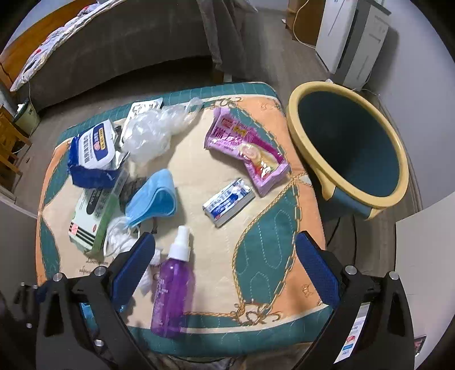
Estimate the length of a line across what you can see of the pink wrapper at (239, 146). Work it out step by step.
True size ≈ 11.1 cm
Edges: (212, 123), (279, 181)
Apparent size = √((279 − 212)² + (181 − 123)²) = 89 px
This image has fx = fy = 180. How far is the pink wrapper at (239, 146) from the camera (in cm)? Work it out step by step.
Depth = focal length × true size / apparent size = 180 × 11.1 / 89 = 22.4 cm
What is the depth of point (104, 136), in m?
0.200
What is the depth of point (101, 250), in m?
0.186
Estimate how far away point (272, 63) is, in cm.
75.2
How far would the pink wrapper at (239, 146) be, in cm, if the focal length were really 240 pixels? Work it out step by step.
Depth = focal length × true size / apparent size = 240 × 11.1 / 89 = 29.9 cm
